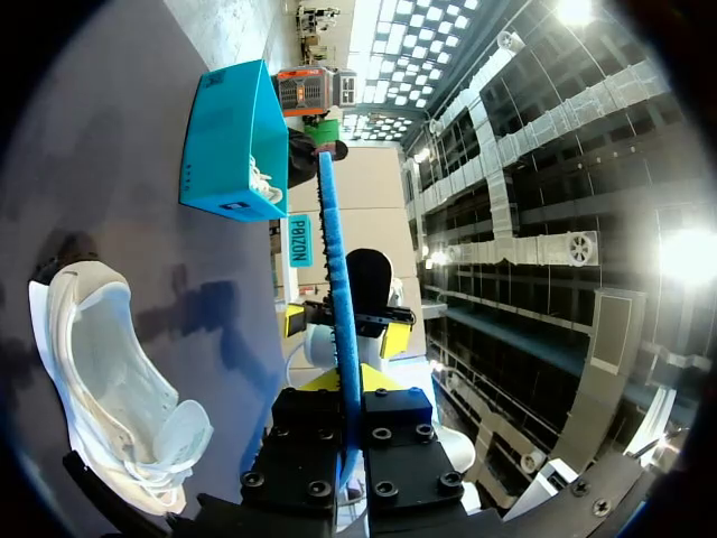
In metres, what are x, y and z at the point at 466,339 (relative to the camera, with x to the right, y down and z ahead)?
(2.908, 1.693, 5.610)

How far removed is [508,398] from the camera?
12.612 ft

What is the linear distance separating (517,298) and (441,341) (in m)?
2.961

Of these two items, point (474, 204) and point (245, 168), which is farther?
point (474, 204)

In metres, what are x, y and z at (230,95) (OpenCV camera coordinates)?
(-0.231, -0.329, 0.295)

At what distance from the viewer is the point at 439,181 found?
6033 mm

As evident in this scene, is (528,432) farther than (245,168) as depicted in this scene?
Yes

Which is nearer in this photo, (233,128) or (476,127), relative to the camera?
(233,128)

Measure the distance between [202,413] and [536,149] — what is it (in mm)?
4660

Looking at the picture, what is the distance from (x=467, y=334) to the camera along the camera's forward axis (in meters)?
5.572

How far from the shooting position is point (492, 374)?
4.505 meters

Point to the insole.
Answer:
(336, 280)

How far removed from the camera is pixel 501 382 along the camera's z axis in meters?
4.188

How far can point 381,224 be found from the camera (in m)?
2.446

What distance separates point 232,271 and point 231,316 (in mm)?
118

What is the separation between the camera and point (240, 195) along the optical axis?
356mm

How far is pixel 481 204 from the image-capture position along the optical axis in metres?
4.813

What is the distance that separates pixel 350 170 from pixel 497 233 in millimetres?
3407
